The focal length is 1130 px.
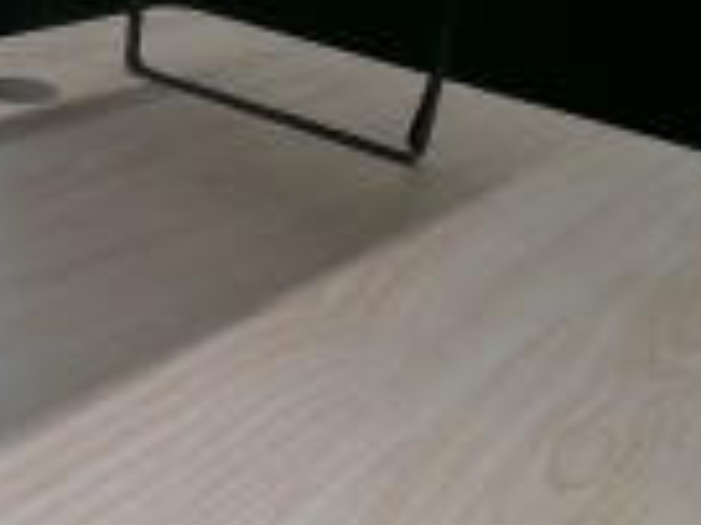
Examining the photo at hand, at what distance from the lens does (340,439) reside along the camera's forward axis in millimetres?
387

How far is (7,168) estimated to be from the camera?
0.560 meters

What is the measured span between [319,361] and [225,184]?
0.587 feet

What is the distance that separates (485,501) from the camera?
372 mm

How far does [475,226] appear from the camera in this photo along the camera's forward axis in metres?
0.586

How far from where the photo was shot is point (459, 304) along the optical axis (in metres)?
0.504

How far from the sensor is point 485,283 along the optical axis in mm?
528

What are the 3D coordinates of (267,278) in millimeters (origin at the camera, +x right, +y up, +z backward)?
(-37, -7, -493)

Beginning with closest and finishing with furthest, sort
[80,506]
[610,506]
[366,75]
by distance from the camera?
[80,506], [610,506], [366,75]

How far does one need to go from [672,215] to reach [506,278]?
14.8 cm

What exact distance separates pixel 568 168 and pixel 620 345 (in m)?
0.217

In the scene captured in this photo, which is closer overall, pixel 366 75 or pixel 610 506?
pixel 610 506

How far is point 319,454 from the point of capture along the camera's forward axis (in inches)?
14.86

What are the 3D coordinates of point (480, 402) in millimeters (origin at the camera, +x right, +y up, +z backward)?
(45, -52, -429)

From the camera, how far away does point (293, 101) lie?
0.735 meters

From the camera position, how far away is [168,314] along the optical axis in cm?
44.8

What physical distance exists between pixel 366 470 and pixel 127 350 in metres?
0.103

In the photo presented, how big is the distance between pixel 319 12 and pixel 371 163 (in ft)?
3.065

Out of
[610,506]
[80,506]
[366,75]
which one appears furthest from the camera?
[366,75]

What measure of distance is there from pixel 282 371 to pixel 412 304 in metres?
0.092

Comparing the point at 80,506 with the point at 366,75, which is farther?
the point at 366,75

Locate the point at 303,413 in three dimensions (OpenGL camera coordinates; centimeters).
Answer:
(-1.7, -5.3, -39.9)
